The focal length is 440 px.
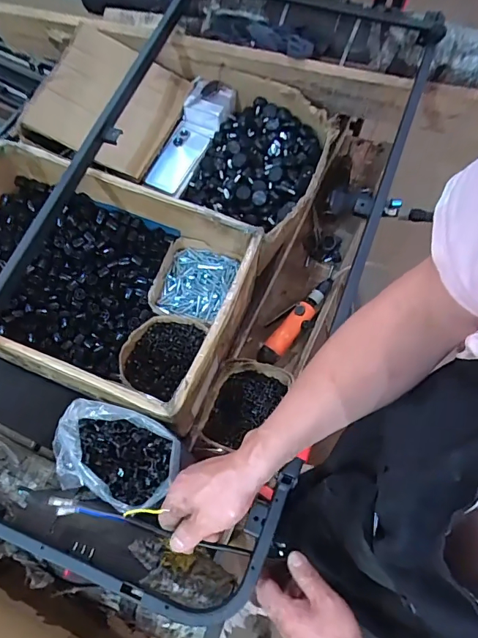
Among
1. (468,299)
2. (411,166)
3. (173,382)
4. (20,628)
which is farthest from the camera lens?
(411,166)

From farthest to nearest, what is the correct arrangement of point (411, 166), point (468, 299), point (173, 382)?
point (411, 166) → point (173, 382) → point (468, 299)

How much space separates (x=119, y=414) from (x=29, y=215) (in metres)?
0.480

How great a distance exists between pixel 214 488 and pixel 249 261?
1.275 feet

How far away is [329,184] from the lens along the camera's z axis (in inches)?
40.04

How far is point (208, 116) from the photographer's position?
95.3 cm

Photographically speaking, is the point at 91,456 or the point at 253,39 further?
the point at 253,39

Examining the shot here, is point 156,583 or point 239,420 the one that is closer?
point 156,583

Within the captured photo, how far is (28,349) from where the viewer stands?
2.049 ft

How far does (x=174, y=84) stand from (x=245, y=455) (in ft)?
2.744

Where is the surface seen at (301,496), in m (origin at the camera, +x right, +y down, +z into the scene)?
(0.098, 0.282, 0.687)

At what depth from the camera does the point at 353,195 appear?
39.62 inches

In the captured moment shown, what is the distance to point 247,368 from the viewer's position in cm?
78.7

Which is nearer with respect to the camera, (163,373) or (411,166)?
(163,373)

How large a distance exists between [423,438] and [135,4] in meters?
1.201

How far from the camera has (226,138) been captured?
37.78 inches

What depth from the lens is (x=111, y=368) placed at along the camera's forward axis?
0.755m

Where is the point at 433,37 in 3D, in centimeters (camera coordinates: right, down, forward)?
(33.4, -48.3, 85.0)

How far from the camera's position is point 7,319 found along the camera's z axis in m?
0.770

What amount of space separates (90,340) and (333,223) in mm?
568

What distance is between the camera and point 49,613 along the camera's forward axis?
0.533 metres

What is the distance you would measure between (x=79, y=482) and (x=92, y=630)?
20.2cm

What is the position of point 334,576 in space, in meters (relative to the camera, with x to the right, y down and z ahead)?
(0.135, 0.367, 0.608)
